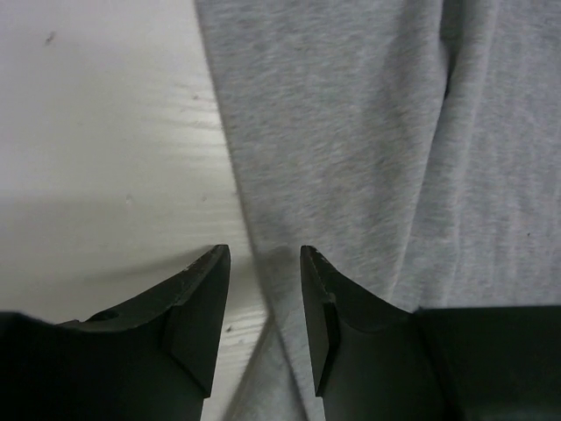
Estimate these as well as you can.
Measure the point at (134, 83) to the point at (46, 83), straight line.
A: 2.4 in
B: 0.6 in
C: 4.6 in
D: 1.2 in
D
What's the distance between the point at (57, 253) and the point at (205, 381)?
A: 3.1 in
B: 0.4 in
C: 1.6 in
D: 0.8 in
A
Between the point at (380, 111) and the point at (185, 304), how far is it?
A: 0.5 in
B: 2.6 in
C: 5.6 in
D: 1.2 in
C
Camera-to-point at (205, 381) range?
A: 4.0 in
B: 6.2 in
A
